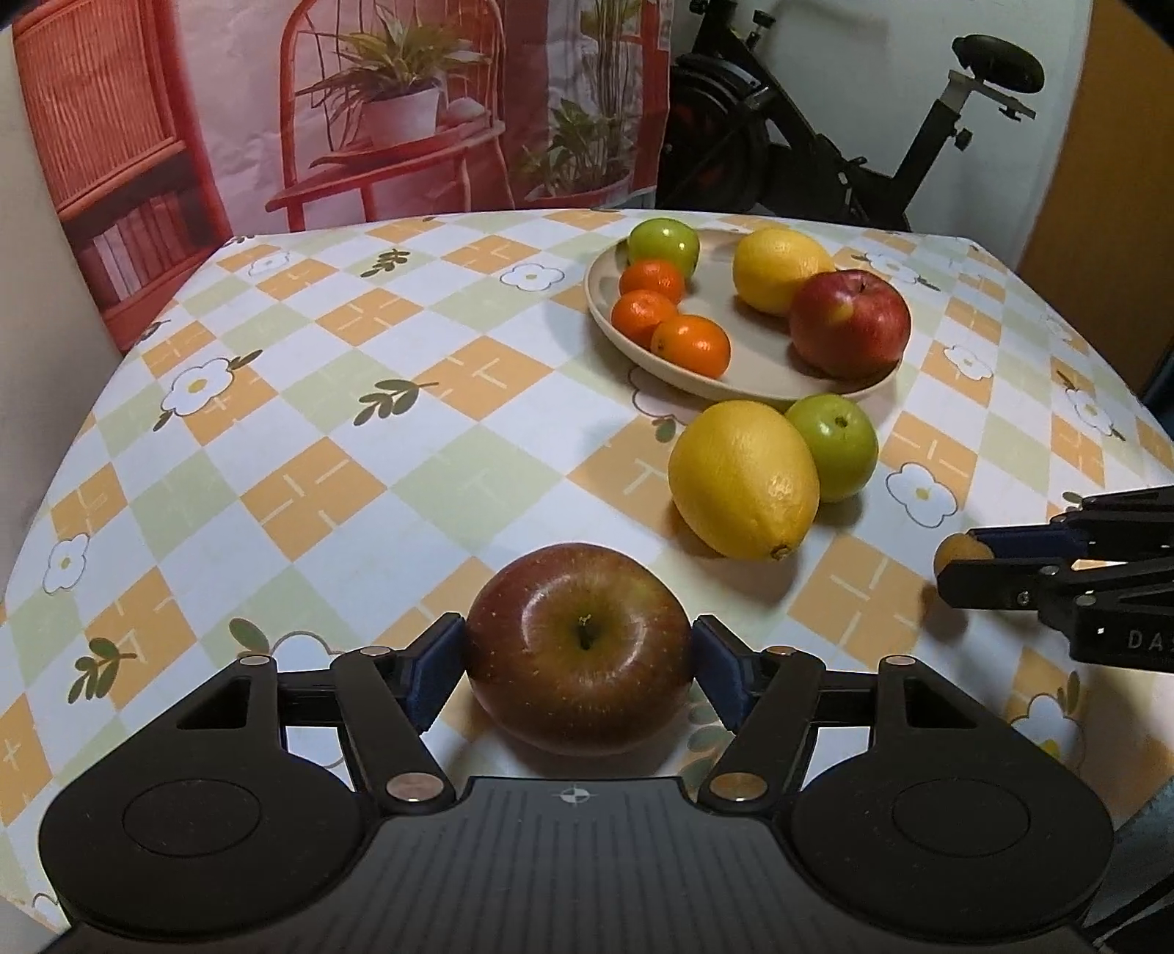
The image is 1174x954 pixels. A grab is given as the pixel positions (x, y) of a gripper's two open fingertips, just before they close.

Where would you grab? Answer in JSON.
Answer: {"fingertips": [[643, 461], [834, 535]]}

